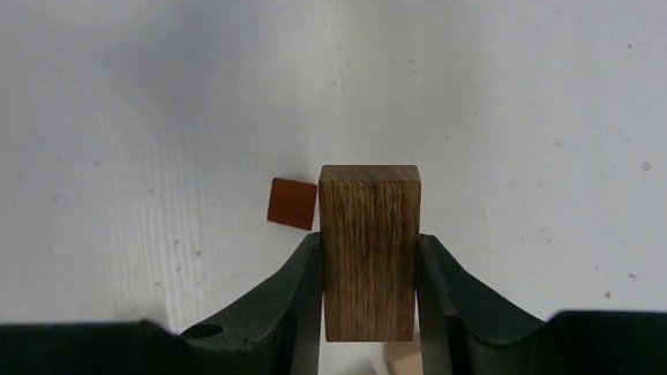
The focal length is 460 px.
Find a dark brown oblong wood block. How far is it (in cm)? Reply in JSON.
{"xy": [367, 202], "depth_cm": 13.6}
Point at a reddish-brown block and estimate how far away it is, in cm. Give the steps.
Location: (291, 199)
Opposite edges: (289, 225), (295, 181)
Apparent span = √((295 - 289)² + (225 - 181)²) = 44 px
Physical span ≈ 2.9 cm
Distance = focal length · physical span / apparent span = 460 · 2.9 / 44 = 30.3 cm
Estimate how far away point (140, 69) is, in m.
0.29
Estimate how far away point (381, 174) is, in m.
0.14
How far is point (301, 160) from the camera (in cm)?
30.6
